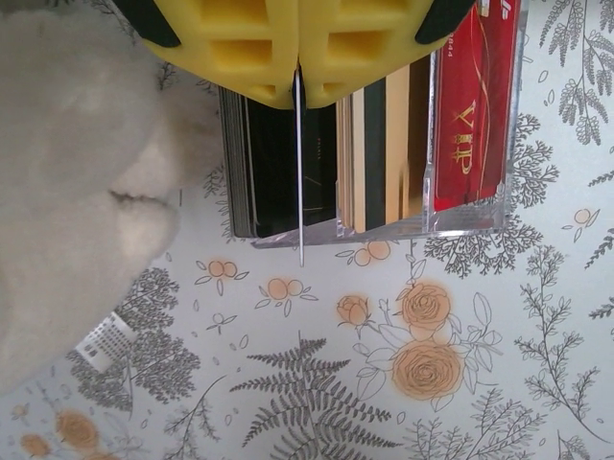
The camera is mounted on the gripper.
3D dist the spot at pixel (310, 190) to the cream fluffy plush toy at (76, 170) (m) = 0.074
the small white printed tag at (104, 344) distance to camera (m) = 0.201
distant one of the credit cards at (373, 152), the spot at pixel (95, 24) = credit cards at (373, 152)
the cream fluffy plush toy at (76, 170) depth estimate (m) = 0.098
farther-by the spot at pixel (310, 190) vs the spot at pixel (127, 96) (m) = 0.042
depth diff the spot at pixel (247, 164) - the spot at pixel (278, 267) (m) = -0.088
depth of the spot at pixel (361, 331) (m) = 0.216
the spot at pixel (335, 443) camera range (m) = 0.238
